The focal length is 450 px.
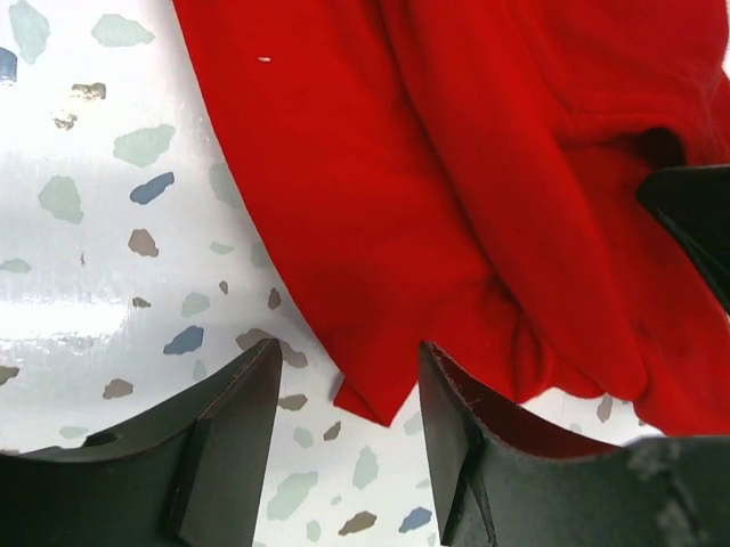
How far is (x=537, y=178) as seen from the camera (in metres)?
0.15

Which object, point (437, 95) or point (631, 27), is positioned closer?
point (437, 95)

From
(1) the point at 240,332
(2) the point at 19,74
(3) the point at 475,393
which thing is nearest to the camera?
(3) the point at 475,393

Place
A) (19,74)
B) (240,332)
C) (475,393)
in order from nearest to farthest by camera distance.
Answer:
(475,393) → (19,74) → (240,332)

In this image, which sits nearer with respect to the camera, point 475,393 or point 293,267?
point 475,393

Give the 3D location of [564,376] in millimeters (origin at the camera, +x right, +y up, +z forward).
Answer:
(92, -48, 213)

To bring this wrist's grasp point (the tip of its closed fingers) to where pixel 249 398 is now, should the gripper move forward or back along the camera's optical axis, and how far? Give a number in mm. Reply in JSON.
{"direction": "back", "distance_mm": 42}

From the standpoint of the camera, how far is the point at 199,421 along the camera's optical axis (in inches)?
3.21

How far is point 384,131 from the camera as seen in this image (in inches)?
6.79

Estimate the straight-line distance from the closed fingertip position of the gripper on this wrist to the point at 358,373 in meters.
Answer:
0.04

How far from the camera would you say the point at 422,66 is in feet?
0.51

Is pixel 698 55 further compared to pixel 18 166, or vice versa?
pixel 698 55

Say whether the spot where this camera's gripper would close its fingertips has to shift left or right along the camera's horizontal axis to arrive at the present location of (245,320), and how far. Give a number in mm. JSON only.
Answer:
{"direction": "left", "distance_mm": 42}

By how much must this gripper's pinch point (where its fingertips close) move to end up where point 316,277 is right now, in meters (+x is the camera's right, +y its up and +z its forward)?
(-0.013, 0.024, 0.018)

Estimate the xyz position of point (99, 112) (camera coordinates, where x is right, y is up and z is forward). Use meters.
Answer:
(-0.089, 0.054, 0.144)

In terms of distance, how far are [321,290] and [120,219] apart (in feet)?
0.24

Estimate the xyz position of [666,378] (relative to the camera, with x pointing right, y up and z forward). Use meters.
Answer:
(0.125, -0.043, 0.187)

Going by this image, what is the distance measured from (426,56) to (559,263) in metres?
0.09

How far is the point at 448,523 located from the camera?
9.3 centimetres

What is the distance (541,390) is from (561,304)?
58 mm

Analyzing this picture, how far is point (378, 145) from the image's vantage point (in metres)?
0.17

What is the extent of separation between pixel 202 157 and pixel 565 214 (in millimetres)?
129

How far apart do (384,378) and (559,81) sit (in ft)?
0.45

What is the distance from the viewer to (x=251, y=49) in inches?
6.00

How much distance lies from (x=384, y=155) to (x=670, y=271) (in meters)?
0.13

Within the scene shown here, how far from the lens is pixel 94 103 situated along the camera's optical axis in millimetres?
143

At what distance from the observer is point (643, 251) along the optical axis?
19.3 centimetres
